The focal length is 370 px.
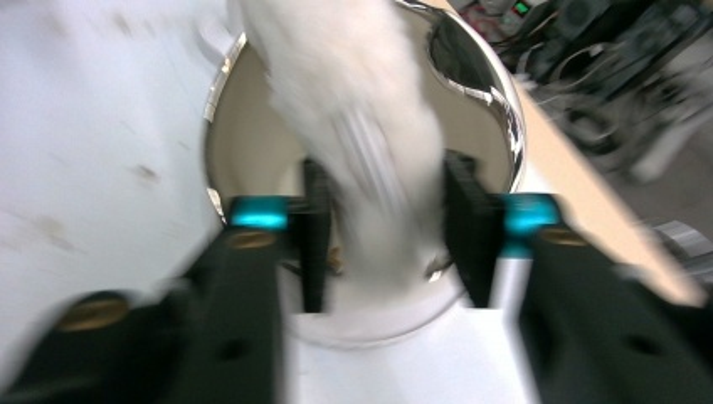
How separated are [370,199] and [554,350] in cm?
5.7

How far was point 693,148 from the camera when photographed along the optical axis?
1.417m

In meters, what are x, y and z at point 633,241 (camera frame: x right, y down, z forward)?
(0.210, 0.030, 0.274)

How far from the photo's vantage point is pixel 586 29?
3.797 feet

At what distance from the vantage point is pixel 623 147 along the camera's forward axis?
132.6 cm

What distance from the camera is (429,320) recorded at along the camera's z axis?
0.197 metres

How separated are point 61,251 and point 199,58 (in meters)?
0.148

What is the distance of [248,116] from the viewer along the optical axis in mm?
156

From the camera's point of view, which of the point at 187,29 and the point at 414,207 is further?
the point at 187,29

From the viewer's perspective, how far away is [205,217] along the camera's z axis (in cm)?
20.1

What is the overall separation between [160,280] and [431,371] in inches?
5.79

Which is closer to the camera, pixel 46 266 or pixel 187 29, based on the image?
pixel 46 266

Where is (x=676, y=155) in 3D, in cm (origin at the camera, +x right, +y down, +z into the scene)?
(121.5, -17.3, 137.4)

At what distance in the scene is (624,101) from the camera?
1.451 m

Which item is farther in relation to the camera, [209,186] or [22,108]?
[22,108]

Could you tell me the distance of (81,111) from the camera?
0.212 meters

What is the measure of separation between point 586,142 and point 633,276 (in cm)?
146.3

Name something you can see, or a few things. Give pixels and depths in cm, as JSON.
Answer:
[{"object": "white cloth", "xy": [353, 101], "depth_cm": 9.8}]
